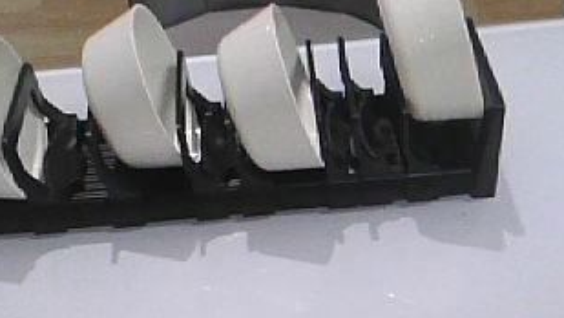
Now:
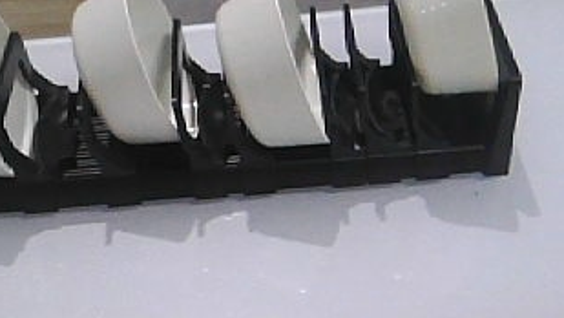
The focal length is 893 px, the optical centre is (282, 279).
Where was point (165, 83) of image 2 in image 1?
[169, 111]
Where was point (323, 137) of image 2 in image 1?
[319, 162]
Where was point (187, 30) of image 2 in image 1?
[189, 61]
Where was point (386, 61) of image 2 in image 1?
[378, 90]
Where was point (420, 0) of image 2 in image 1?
[410, 34]
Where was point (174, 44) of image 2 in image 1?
[177, 75]
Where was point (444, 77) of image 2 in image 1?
[432, 105]
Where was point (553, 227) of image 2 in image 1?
[538, 246]
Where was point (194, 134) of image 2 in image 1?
[196, 159]
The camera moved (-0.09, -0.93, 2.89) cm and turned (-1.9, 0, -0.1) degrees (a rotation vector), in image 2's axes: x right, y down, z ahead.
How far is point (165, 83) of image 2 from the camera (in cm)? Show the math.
Same point in image 1: (169, 111)
Lens distortion: small
Corrected for the turn = (169, 111) rotated by (1.9, 0, 0.1) degrees = (169, 80)
Disparity in x = 169 - 165 = 4 px, too small to triangulate
Depth ≈ 59.5 cm
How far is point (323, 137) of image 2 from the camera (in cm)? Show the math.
Same point in image 1: (319, 162)
Lens distortion: small
Corrected for the turn = (319, 162) rotated by (1.9, 0, 0.1) degrees = (319, 132)
Disparity in y = 132 - 137 = -5 px, too small to triangulate
Depth ≈ 59.3 cm
